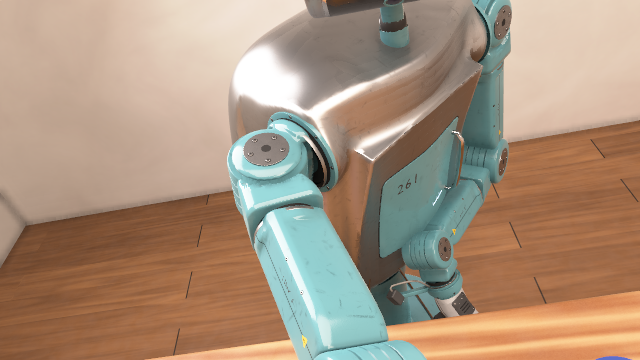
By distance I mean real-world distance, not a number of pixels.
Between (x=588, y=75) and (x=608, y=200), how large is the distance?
51.0 centimetres

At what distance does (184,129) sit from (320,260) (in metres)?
1.753

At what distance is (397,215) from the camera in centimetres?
83.3

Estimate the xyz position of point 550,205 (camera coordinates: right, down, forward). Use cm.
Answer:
(84.2, 9.3, 191.3)

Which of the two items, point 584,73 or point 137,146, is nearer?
point 584,73

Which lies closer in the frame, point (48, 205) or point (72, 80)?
point (72, 80)

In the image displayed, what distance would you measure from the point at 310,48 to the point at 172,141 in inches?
63.64

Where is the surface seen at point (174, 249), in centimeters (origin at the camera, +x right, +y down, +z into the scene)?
(-59.2, 28.3, 213.2)

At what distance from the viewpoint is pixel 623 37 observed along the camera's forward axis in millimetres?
1949

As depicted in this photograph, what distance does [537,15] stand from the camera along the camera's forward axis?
1.888m

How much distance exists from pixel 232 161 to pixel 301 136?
0.088 m

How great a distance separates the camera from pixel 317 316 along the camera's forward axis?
464 mm

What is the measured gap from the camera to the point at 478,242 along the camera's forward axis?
1.845 m

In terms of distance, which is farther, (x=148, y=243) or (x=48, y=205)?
(x=48, y=205)

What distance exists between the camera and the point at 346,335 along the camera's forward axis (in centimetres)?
46.2

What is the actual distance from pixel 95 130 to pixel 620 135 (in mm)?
2143

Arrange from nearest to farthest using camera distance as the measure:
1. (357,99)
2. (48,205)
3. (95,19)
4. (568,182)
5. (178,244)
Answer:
1. (357,99)
2. (95,19)
3. (568,182)
4. (178,244)
5. (48,205)

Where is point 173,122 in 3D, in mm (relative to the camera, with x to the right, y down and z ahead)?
(-596, -234, 2132)

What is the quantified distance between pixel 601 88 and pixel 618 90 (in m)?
0.073

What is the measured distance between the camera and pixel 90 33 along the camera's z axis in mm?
1890

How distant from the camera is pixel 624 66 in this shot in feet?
6.641

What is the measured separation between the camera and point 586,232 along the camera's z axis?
1785 mm

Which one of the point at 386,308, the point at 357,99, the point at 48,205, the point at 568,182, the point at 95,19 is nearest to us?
the point at 357,99
